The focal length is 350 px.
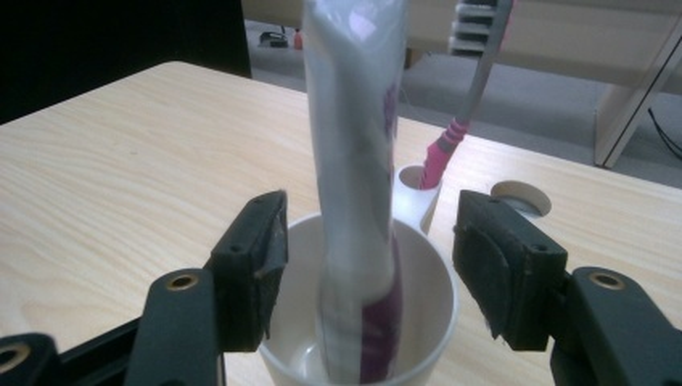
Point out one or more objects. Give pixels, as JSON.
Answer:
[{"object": "white cup", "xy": [280, 354]}, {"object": "toothpaste tube", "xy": [354, 200]}]

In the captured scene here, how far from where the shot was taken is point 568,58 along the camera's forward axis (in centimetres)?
120.4

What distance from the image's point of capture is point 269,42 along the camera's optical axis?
244.0cm

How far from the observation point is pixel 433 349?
0.389 feet

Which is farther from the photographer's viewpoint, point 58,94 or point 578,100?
point 578,100

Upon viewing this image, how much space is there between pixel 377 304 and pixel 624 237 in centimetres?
26.7

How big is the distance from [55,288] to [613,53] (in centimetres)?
150.5

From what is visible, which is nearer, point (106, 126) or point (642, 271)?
point (642, 271)

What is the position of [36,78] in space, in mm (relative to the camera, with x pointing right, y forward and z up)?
(-905, 1032, 342)

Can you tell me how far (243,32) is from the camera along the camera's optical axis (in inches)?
49.31

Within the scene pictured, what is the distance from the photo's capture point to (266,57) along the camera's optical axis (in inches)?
89.47

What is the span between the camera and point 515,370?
0.644 feet

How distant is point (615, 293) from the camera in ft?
0.203

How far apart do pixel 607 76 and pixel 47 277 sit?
1524 mm

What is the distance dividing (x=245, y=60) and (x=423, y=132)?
1121 millimetres

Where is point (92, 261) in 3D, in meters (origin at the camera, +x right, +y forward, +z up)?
(-0.183, 0.255, -0.050)

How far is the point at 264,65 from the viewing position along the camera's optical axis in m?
2.167

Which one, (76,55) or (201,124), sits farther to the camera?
(76,55)
